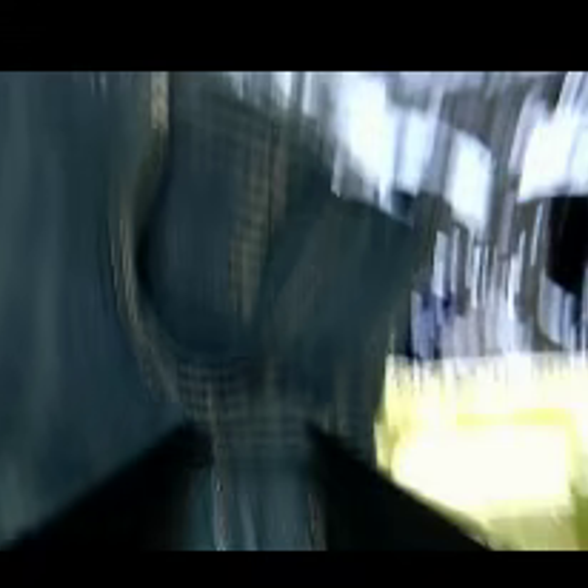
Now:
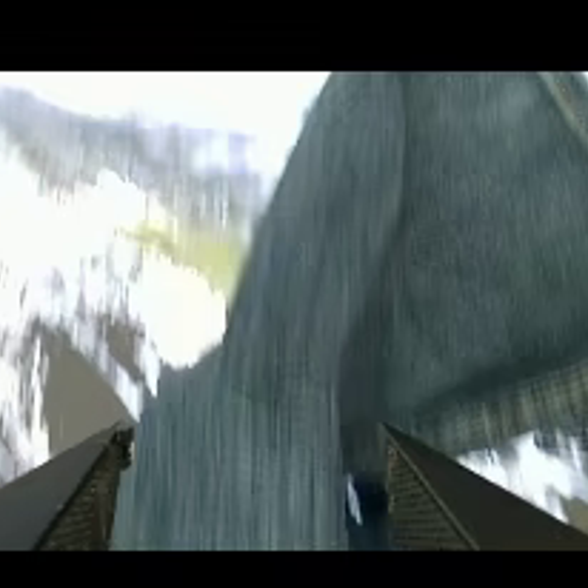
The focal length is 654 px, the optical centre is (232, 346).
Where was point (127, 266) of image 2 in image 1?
out of view
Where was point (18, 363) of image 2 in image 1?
out of view
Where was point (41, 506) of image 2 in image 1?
on the gripper
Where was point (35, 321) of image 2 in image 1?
out of view
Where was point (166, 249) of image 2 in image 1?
out of view
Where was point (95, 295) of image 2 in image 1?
out of view
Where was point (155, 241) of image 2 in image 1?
out of view
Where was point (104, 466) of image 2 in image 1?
on the gripper
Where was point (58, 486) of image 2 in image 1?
on the gripper
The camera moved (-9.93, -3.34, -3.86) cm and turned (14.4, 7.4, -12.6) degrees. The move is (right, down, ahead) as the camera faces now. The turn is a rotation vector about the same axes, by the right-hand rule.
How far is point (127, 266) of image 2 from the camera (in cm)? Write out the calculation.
Same point in image 1: out of view, so can't triangulate
Depth ≈ 33.0 cm
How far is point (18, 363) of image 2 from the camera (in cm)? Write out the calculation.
Same point in image 1: out of view, so can't triangulate
Depth ≈ 32.7 cm
